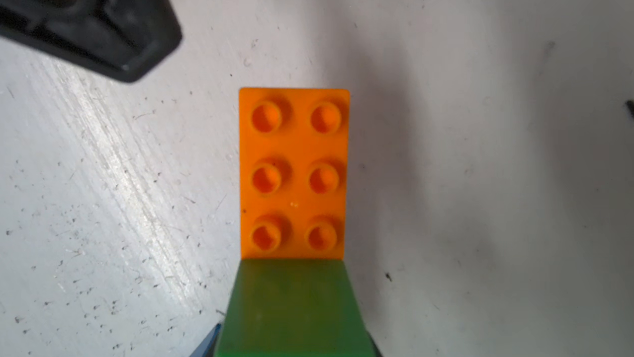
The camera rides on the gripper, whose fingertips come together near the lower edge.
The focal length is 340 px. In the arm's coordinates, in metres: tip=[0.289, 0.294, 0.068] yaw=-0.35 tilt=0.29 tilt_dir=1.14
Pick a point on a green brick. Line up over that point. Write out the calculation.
Green brick: pixel (295, 325)
Going straight down, the gripper lands at: (289, 346)
Offset right in the picture ≈ 0.001 m
Offset up in the picture ≈ 0.021 m
Picture right, in the arm's axes = (cos(yaw), sin(yaw)) = (cos(-0.35), sin(-0.35)) = (0.939, -0.343)
Picture up, in the arm's axes = (-sin(yaw), cos(yaw)) = (0.343, 0.939)
Move = offset right × picture right + offset up × picture up = 0.001 × (0.939, -0.343) + 0.021 × (0.343, 0.939) = (0.008, 0.019) m
New position = tip + move = (0.289, 0.294) + (0.008, 0.019) = (0.297, 0.313) m
Distance to move = √(0.008² + 0.019²) = 0.021 m
Lined up before the move (within 0.02 m)? 0.021 ≥ 0.02, so no
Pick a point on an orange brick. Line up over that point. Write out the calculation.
Orange brick: pixel (294, 174)
Going straight down, the gripper lands at: (289, 346)
Offset right in the picture ≈ 0.002 m
Offset up in the picture ≈ 0.045 m
Picture right, in the arm's axes = (cos(yaw), sin(yaw)) = (cos(-0.35), sin(-0.35)) = (0.939, -0.343)
Picture up, in the arm's axes = (-sin(yaw), cos(yaw)) = (0.343, 0.939)
Move = offset right × picture right + offset up × picture up = 0.002 × (0.939, -0.343) + 0.045 × (0.343, 0.939) = (0.017, 0.042) m
New position = tip + move = (0.289, 0.294) + (0.017, 0.042) = (0.306, 0.336) m
Distance to move = √(0.017² + 0.042²) = 0.045 m
Lined up before the move (within 0.02 m)? 0.045 ≥ 0.02, so no
